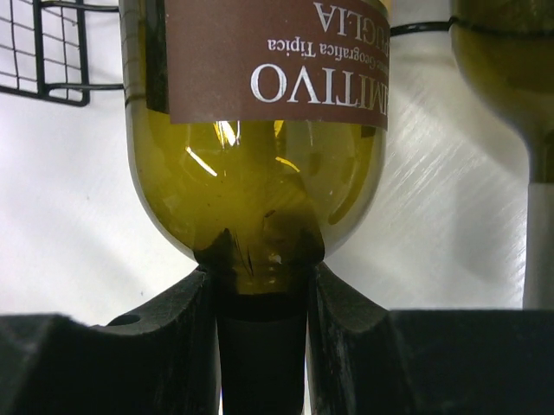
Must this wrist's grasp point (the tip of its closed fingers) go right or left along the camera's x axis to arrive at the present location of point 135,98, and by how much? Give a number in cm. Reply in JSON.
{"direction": "left", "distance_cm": 3.2}

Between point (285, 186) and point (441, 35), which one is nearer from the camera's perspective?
point (285, 186)

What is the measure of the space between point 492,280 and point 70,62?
0.818 feet

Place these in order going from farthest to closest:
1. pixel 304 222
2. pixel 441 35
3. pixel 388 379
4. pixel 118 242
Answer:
pixel 118 242 → pixel 441 35 → pixel 304 222 → pixel 388 379

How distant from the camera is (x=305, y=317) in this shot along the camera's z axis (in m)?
0.112

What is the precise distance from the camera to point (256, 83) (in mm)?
71

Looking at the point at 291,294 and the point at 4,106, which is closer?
the point at 291,294

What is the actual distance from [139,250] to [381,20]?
170 mm

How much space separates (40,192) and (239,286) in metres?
0.190

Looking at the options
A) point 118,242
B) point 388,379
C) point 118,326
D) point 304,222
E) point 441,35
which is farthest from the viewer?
point 118,242

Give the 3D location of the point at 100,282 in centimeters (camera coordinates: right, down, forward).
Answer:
(-11.1, 4.5, 20.9)

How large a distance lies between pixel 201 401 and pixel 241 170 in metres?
0.062

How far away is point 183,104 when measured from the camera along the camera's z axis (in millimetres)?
79

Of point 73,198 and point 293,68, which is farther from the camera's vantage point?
point 73,198

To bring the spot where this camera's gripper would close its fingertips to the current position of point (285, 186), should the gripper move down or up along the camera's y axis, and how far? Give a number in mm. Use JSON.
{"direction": "up", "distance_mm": 25}

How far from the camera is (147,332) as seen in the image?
0.060 meters

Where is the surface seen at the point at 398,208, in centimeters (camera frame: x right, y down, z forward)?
(5.2, 0.0, 14.9)

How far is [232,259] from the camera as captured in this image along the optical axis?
0.305ft

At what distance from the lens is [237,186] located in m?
0.081

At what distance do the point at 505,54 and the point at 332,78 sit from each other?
4.6 centimetres

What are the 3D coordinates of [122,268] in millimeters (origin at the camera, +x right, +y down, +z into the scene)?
(-94, 35, 202)

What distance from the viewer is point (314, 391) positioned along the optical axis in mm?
100

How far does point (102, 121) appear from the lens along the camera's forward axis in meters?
0.196

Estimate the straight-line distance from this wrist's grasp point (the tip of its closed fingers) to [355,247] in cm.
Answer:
4.2

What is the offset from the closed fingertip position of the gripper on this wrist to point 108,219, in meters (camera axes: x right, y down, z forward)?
(-0.096, -0.014, 0.053)

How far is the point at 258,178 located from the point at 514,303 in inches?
4.94

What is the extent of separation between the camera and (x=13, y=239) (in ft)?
0.759
